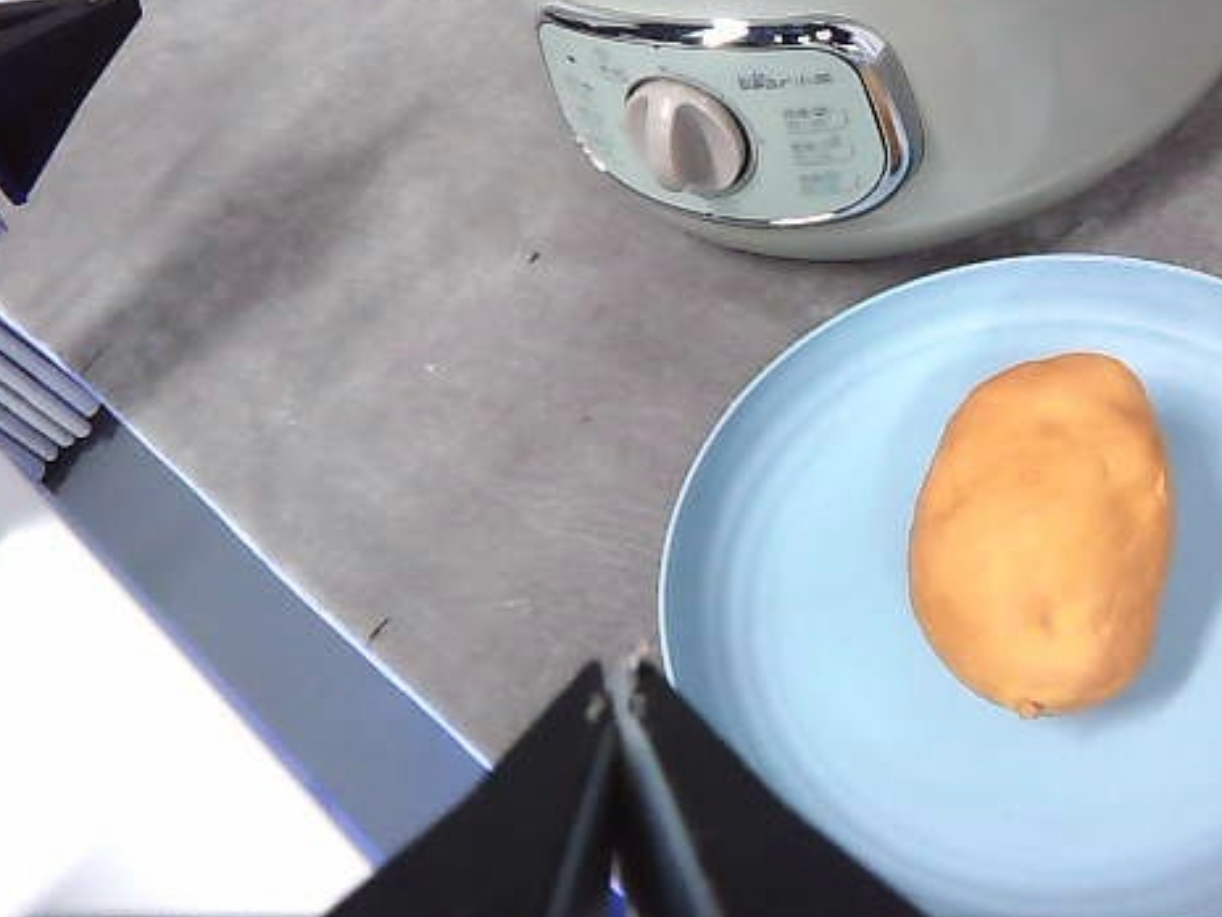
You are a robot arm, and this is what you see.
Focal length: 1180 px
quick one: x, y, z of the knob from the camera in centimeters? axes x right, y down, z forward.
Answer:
[2.0, -9.4, 34.2]
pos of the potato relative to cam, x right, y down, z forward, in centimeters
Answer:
[9.8, 1.9, 27.7]
